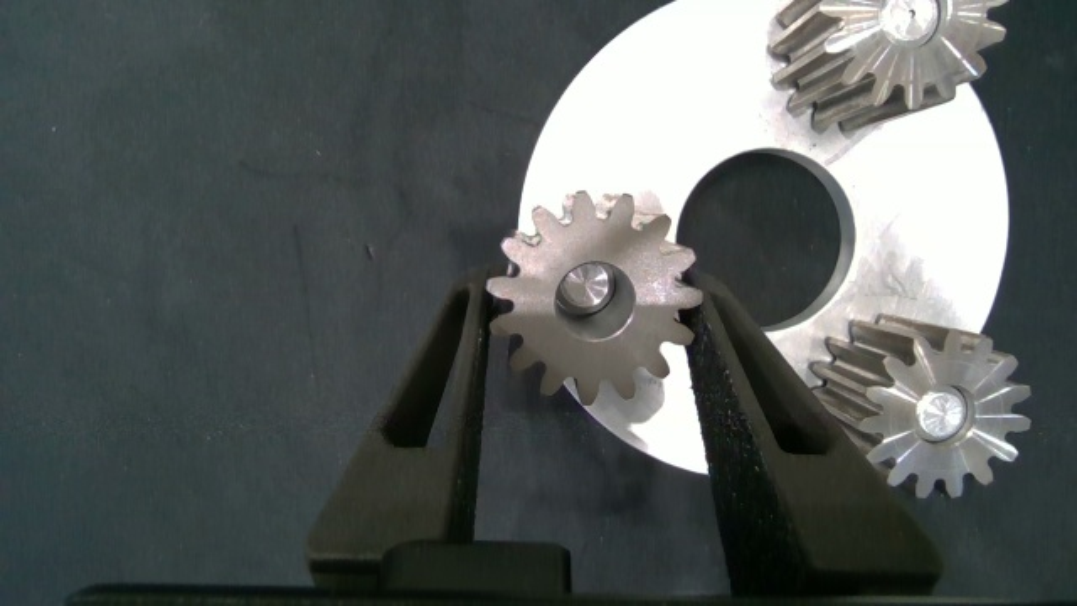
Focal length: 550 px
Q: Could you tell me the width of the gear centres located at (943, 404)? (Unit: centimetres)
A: Around 1.1 centimetres, I'd say.
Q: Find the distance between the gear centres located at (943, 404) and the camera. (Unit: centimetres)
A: Somewhere near 12.9 centimetres.
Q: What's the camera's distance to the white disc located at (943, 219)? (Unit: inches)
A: Estimated at 6.0 inches.
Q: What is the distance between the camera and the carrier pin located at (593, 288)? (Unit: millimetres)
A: Looks like 124 millimetres.
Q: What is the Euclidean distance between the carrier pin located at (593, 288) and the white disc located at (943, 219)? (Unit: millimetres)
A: Roughly 107 millimetres in a straight line.
